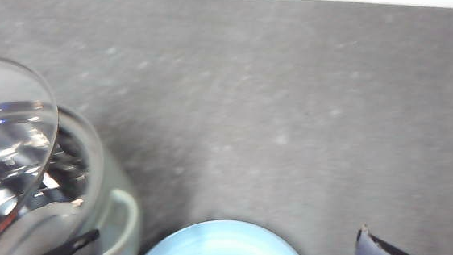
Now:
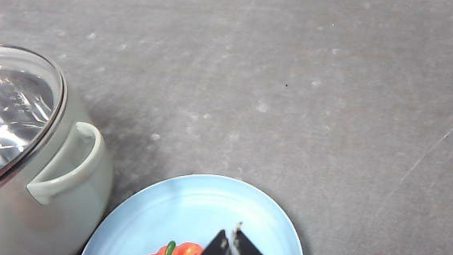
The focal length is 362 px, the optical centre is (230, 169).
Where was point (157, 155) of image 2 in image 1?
[181, 191]
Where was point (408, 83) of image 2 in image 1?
[428, 115]
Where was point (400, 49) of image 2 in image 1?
[421, 74]
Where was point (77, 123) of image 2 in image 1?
[114, 192]
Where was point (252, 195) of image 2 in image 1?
[273, 243]
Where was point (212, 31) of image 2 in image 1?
[231, 48]
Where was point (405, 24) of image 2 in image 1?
[428, 43]
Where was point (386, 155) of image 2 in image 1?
[403, 198]
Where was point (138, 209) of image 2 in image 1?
[166, 253]
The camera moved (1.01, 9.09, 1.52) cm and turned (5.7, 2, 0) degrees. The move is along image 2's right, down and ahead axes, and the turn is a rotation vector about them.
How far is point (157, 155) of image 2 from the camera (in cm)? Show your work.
Match in image 1: (181, 191)
Lens distortion: small
With the camera's turn undone = (181, 191) rotated by (-5.7, -2, 0) degrees = (167, 228)
Shift in y = 228 - 155 = 73 px
Pixels from centre = 228 - 169 = 59 px
Depth = (focal length * move down - pixels from centre * move ahead) / shift = (362 * 9.09 - 59 * 1.52) / 73 = (3290.58 - 89.68) / 73 = 3200.9 / 73 = 43.8 cm
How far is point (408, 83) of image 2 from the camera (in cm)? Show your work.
Match in image 1: (428, 115)
Lens distortion: small
With the camera's turn undone = (428, 115) rotated by (-5.7, -2, 0) degrees = (410, 152)
Shift in y = 152 - 83 = 69 px
Pixels from centre = 152 - 169 = -17 px
Depth = (focal length * move down - pixels from centre * move ahead) / shift = (362 * 9.09 - (-17) * 1.52) / 69 = (3290.58 - (-25.84)) / 69 = 3316.42 / 69 = 48.1 cm
